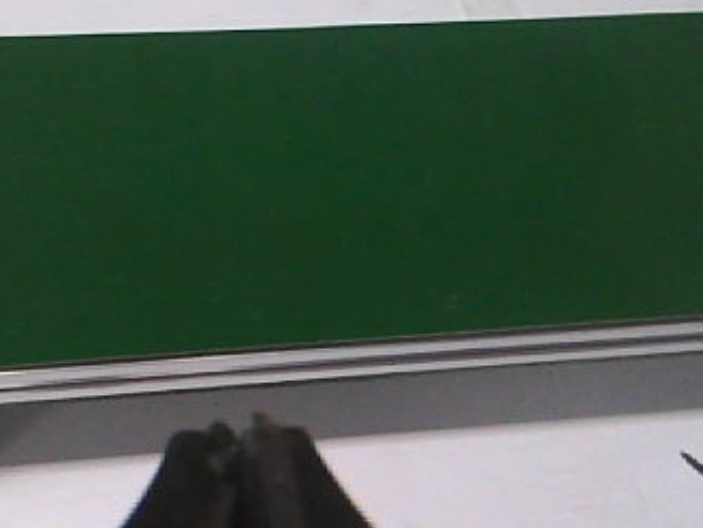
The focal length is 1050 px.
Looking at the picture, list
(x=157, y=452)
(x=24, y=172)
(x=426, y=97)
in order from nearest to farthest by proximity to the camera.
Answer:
(x=24, y=172) < (x=157, y=452) < (x=426, y=97)

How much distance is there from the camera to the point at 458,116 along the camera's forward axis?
41.1 cm

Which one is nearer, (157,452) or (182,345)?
(182,345)

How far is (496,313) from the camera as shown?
1.180 feet

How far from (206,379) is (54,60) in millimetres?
144

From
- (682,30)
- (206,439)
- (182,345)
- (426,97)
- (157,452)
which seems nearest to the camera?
(206,439)

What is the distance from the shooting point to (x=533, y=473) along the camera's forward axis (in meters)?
0.407

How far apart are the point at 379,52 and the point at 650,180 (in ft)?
0.376

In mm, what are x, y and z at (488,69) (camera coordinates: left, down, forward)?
(-54, -78, 428)

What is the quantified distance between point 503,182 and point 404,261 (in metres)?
0.055

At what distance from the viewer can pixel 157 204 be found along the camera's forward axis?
1.193ft

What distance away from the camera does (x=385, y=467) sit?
0.398m

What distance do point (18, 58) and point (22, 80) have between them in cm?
1.2

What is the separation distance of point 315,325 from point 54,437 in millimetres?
113

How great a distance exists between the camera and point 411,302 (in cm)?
35.7

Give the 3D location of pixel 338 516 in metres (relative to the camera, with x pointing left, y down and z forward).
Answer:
(0.001, 0.023, 0.096)

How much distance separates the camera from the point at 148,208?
1.187 ft

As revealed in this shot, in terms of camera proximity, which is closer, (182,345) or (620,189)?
(182,345)

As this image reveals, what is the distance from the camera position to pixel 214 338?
336mm

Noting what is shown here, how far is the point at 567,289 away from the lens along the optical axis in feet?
1.215

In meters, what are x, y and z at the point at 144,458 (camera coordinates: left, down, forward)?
(0.077, 0.072, 0.383)

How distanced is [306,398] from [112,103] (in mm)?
136

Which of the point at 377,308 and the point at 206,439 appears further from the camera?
the point at 377,308
